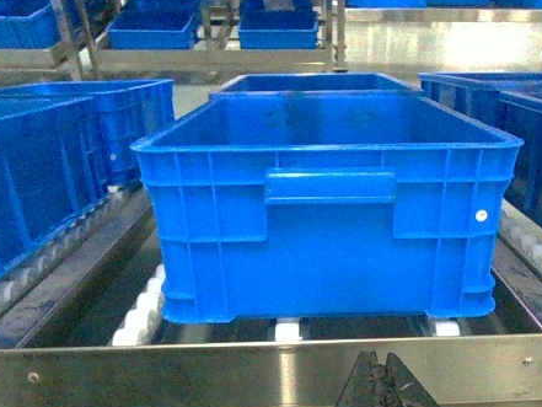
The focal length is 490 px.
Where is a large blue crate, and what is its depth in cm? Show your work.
Location: (309, 203)
Edge pixels: (154, 209), (500, 201)
Size in pixels = √((500 − 154)² + (209 − 201)²) = 346 px
Real size ≈ 28.9 cm
Distance from the camera = focal length × real size / size in pixels = 490 × 28.9 / 346 = 40.9 cm
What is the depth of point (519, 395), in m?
0.43
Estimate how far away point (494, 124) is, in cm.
82.8
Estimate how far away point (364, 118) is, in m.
0.79
